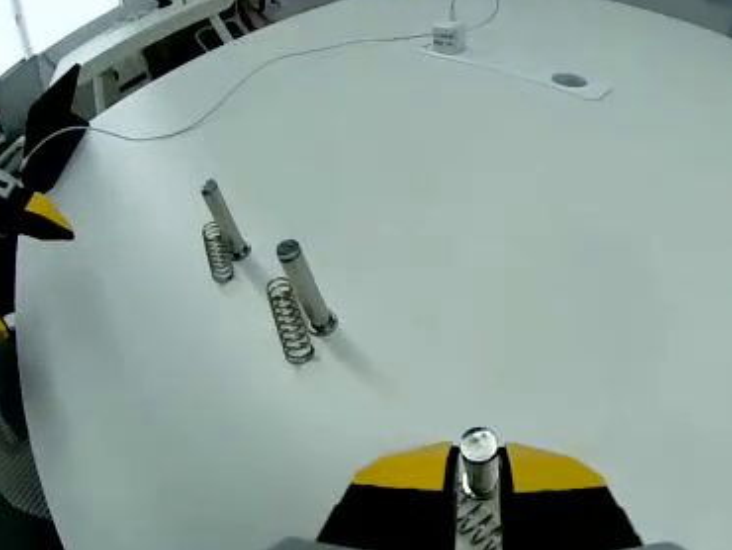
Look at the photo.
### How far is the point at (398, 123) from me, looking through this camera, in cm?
36.1

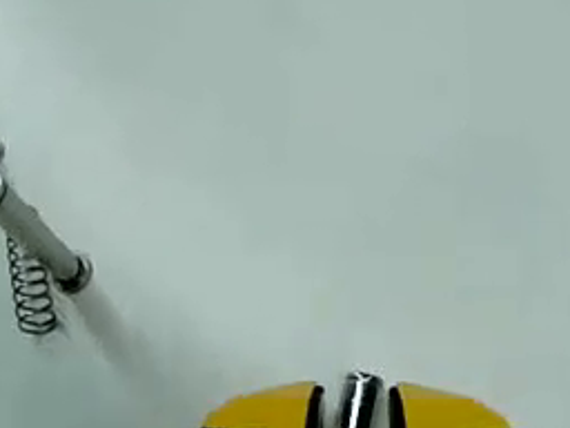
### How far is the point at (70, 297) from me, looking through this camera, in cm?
16.4

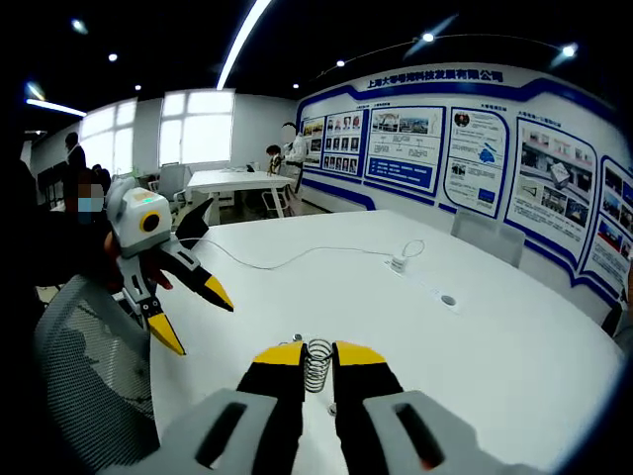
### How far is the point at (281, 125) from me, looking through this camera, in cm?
436.7

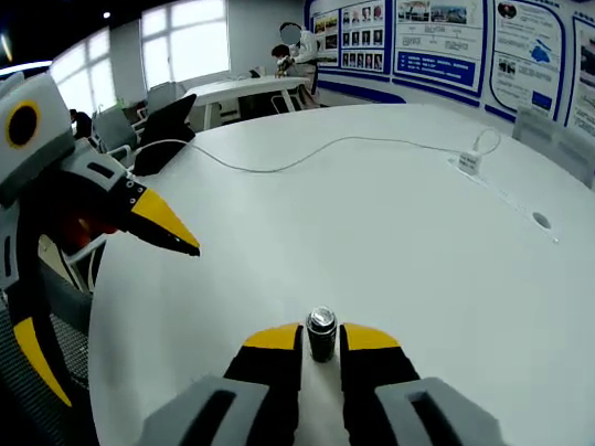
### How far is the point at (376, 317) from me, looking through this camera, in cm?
16.0

